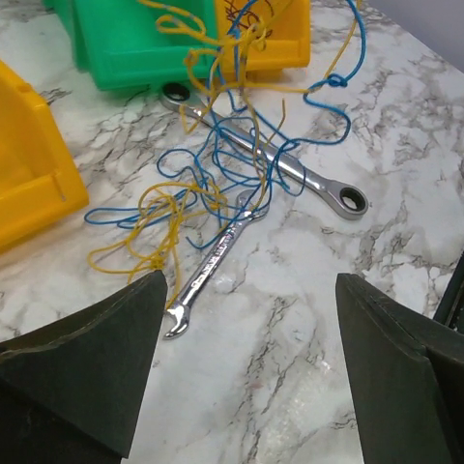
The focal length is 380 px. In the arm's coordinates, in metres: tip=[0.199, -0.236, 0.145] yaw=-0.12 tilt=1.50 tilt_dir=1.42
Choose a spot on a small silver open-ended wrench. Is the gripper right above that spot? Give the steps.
Small silver open-ended wrench: pixel (180, 309)
Going straight down, the gripper lands at: (199, 372)
Gap right in the picture: about -0.018 m
Gap up in the picture: about 0.040 m
Picture right, in the arm's axes = (cos(yaw), sin(yaw)) = (cos(-0.12), sin(-0.12)) = (0.993, -0.120)
Picture up, in the arm's axes = (-sin(yaw), cos(yaw)) = (0.120, 0.993)
Move = gap right * picture right + gap up * picture up = -0.018 * (0.993, -0.120) + 0.040 * (0.120, 0.993) = (-0.013, 0.042) m
New position = tip + move = (0.199, -0.236) + (-0.013, 0.042) = (0.186, -0.194) m
Length of the move = sqrt((-0.013)^2 + 0.042^2) = 0.044 m
Lined up (within 0.02 m)? 0.044 >= 0.02, so no
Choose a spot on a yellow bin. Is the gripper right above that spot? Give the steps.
Yellow bin: pixel (14, 159)
Going straight down, the gripper lands at: (199, 372)
Gap right in the picture: about -0.156 m
Gap up in the picture: about 0.139 m
Picture right, in the arm's axes = (cos(yaw), sin(yaw)) = (cos(-0.12), sin(-0.12)) = (0.993, -0.120)
Picture up, in the arm's axes = (-sin(yaw), cos(yaw)) = (0.120, 0.993)
Move = gap right * picture right + gap up * picture up = -0.156 * (0.993, -0.120) + 0.139 * (0.120, 0.993) = (-0.138, 0.157) m
New position = tip + move = (0.199, -0.236) + (-0.138, 0.157) = (0.061, -0.079) m
Length of the move = sqrt((-0.138)^2 + 0.157^2) = 0.209 m
Lined up (within 0.02 m)? 0.209 >= 0.02, so no
